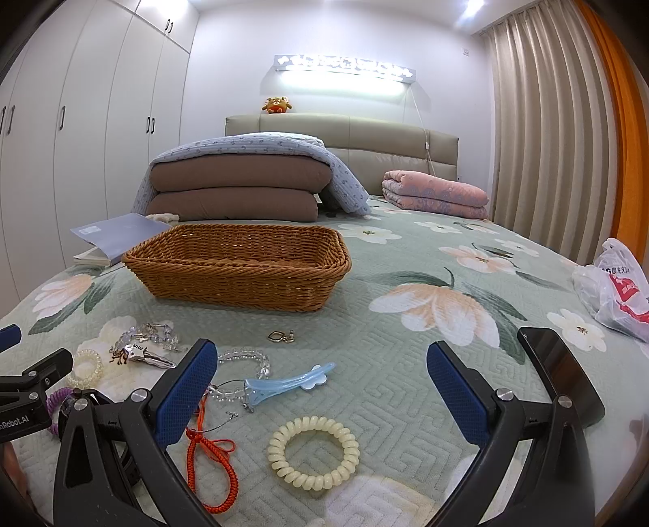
Please tell me the depth of the pink blanket at (438, 195) as seen from the camera. Answer: 125.0 cm
Please tell me the depth of the blue hair clip at (288, 383) as seen from the camera. Answer: 17.7 cm
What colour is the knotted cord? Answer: Red
Please determine how far apart the blue hair clip at (288, 383) and the pink blanket at (438, 195) are. Answer: 136.6 cm
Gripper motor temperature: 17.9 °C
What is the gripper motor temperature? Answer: The gripper motor temperature is 17.9 °C.
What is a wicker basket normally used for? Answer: Holding or storing things
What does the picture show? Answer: A bed with a wicker basket, folded bedding, a phone, hair accessories and jewellery on it, with black gripper jaws in the foreground.
